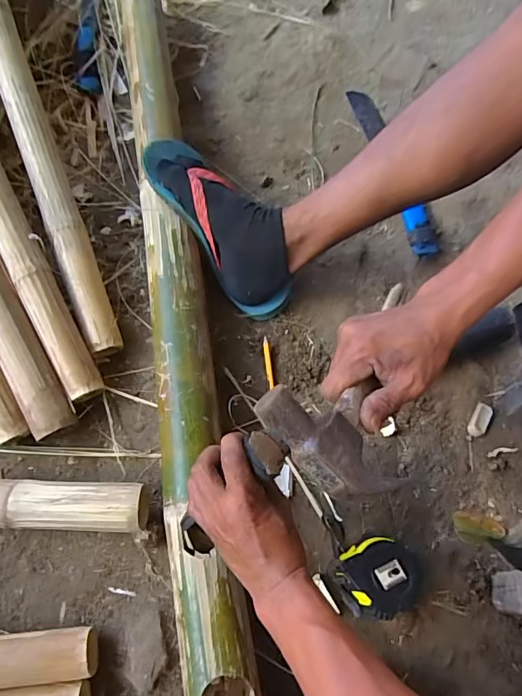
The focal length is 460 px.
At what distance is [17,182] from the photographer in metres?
0.74

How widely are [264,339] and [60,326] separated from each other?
25.9 centimetres

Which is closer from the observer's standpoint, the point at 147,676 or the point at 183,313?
the point at 147,676

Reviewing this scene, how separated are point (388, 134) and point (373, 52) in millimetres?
525

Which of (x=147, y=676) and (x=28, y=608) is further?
(x=28, y=608)

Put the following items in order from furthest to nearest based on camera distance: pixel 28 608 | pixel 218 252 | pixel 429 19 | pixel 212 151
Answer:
pixel 429 19
pixel 212 151
pixel 218 252
pixel 28 608

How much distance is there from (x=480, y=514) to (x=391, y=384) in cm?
30.5

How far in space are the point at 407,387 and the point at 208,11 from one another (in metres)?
0.92

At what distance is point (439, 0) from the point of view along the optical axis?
3.410 feet

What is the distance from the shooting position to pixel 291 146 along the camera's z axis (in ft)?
2.75

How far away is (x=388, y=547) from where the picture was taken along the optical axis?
1.628 ft

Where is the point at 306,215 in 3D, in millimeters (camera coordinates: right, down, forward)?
(51, -153, 573)

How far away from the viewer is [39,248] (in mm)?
576

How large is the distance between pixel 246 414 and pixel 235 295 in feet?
0.53

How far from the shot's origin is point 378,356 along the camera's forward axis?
372 millimetres

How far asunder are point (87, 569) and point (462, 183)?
59.2 cm

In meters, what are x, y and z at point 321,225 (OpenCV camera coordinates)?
(0.068, -0.140, 0.569)

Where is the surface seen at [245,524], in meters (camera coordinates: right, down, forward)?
(-0.013, 0.144, 0.361)

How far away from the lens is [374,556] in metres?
0.49

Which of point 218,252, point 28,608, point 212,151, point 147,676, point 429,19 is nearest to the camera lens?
point 147,676

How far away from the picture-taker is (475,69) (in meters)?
0.49

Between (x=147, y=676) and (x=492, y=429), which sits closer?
(x=147, y=676)

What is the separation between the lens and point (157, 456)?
54.5cm
